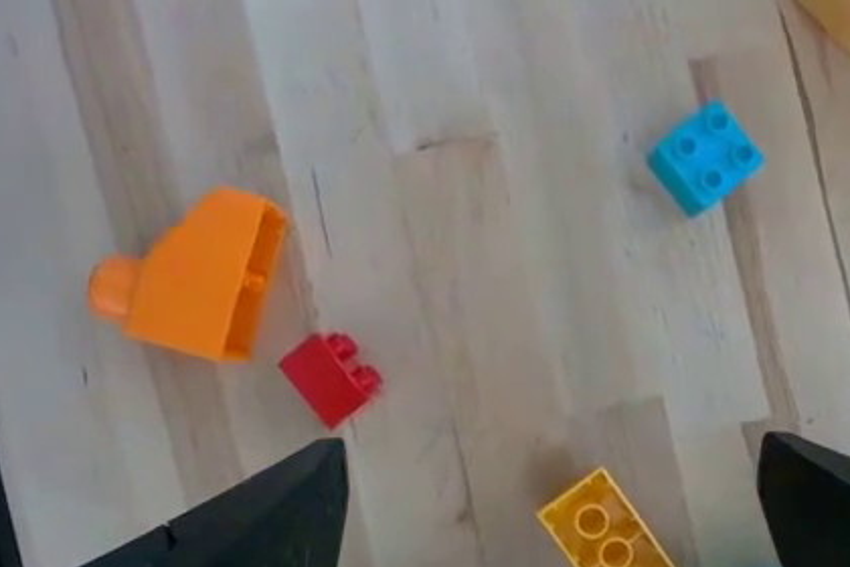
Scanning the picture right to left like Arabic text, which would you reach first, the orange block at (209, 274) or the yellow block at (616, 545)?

the yellow block

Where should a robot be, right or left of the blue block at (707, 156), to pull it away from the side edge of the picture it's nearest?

left

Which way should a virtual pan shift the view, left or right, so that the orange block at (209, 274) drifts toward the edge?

right

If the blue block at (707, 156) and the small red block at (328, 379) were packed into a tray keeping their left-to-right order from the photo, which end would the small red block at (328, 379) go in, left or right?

left

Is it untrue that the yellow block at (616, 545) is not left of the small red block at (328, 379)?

no

